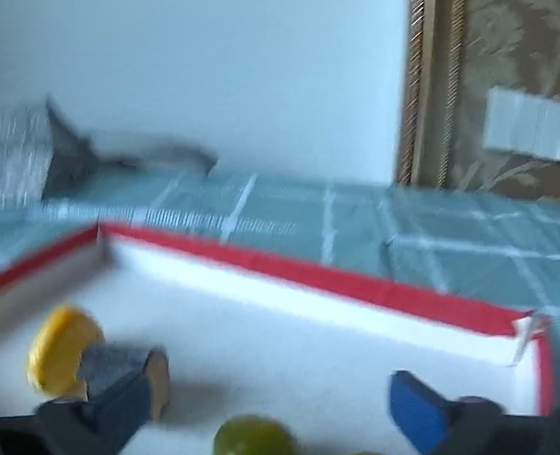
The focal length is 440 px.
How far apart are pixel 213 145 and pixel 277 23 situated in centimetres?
21.8

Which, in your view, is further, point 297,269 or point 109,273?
point 109,273

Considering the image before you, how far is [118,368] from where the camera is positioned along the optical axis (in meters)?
0.175

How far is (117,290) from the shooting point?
11.70 inches

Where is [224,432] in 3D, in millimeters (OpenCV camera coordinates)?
(-21, 76, 155)

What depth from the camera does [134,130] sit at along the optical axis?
27.75 inches

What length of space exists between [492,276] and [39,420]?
35.4 cm

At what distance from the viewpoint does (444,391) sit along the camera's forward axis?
0.701 feet

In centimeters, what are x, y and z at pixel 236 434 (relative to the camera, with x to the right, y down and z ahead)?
(-1.6, 7.5, 15.0)

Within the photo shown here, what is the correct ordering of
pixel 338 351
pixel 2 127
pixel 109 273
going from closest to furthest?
pixel 338 351 < pixel 109 273 < pixel 2 127

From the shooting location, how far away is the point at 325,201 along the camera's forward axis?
1.630ft

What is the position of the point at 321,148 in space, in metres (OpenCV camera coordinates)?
(0.063, -0.121, 0.681)

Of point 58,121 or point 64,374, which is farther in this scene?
point 58,121

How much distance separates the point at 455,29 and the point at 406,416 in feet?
1.923

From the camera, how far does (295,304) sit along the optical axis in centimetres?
27.7

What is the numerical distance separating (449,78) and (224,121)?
0.343 metres

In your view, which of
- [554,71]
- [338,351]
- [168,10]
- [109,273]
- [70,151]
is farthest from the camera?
[168,10]

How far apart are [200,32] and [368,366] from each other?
57.8cm

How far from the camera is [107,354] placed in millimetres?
183

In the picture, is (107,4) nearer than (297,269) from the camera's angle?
No

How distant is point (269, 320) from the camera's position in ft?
0.889

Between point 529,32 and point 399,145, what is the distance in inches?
10.80

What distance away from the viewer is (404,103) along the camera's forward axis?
23.07 inches
